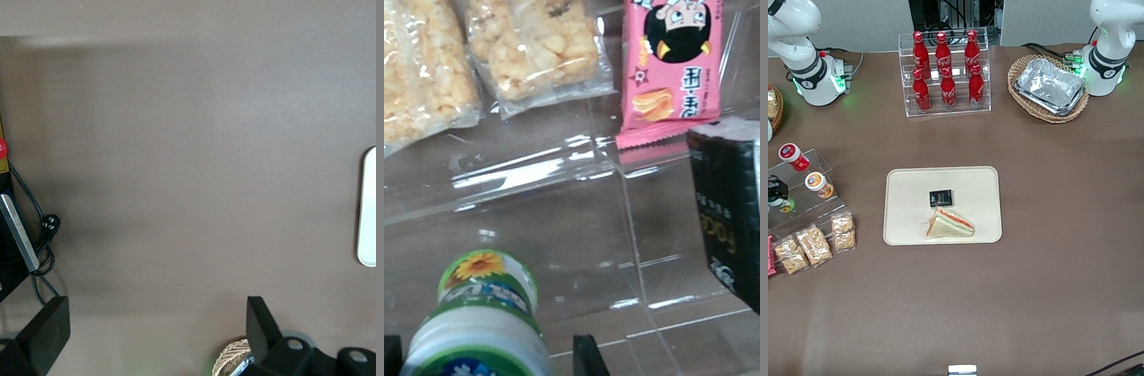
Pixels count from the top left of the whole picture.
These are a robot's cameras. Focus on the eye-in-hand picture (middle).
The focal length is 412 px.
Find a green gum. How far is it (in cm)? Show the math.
Pixel: (480, 372)
Edge pixels: (407, 355), (548, 355)
Size in pixels = 548 − 407 = 141 px
Physical size ≈ 4.8 cm
Distance from the camera = focal length × physical size ÷ size in pixels = 412 × 4.8 ÷ 141 = 14.0 cm
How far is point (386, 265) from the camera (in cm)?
30.4
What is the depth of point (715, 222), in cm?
17.6
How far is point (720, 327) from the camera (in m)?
0.313
